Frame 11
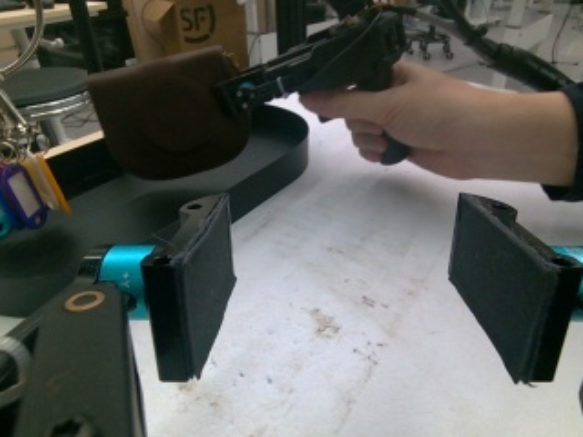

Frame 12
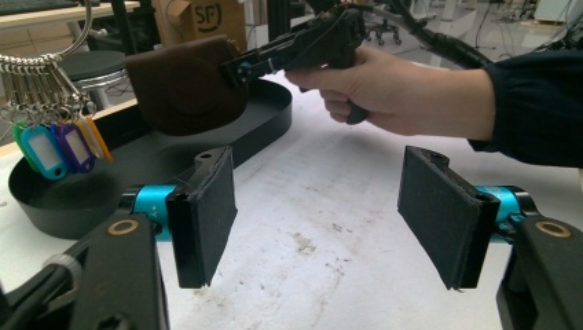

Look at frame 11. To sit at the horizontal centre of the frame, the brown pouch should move right.
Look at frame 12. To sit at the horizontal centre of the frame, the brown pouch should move right.
